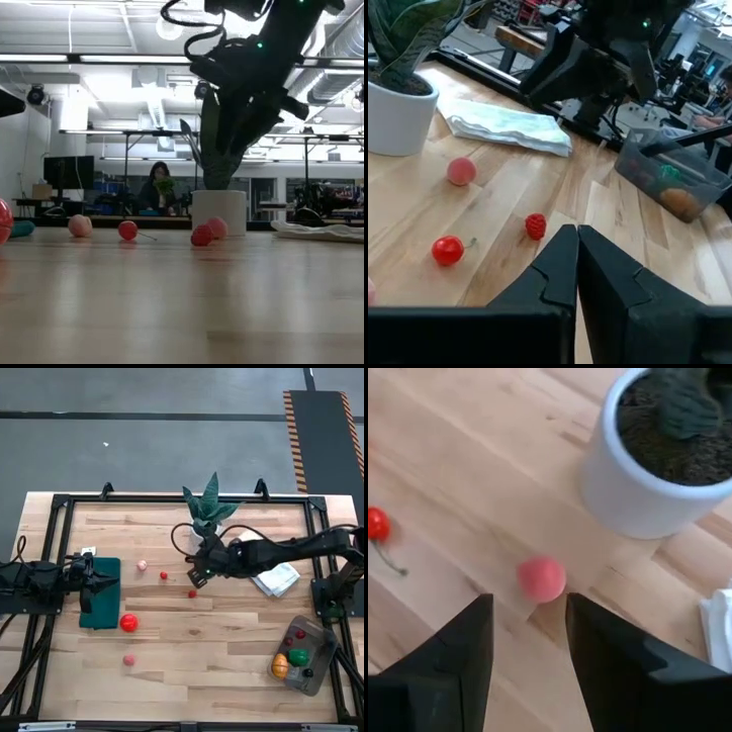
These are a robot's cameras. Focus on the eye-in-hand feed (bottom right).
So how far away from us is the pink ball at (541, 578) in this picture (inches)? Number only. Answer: 8.2
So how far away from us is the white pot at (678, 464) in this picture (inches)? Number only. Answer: 7.1
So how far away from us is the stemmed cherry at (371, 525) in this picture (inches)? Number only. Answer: 9.1
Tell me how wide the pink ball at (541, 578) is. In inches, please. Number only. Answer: 1.2
